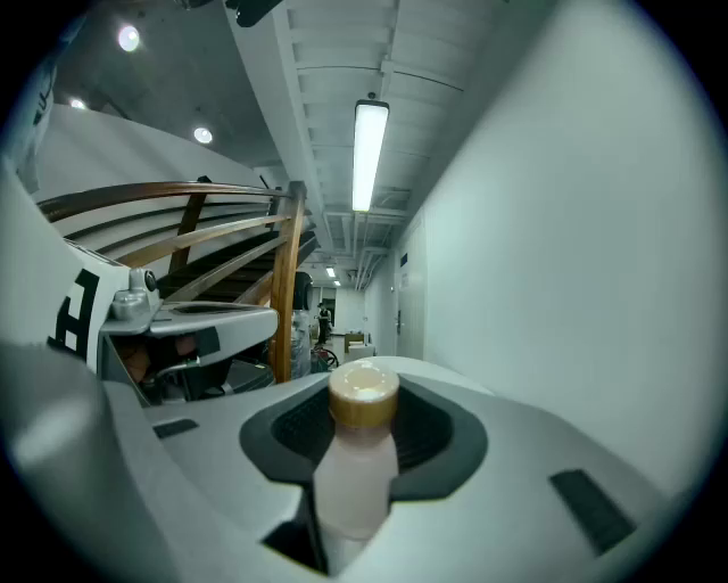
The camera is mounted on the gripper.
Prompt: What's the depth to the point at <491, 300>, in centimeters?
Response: Close to 65.9 centimeters.

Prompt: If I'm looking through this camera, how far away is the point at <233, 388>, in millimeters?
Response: That's 616 millimeters.

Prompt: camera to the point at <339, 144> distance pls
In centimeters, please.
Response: That's 115.3 centimeters.

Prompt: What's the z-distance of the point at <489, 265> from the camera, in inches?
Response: I'd say 26.5 inches.

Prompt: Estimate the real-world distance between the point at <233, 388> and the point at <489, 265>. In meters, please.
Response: ~1.297 meters

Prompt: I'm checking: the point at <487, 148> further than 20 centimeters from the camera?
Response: Yes

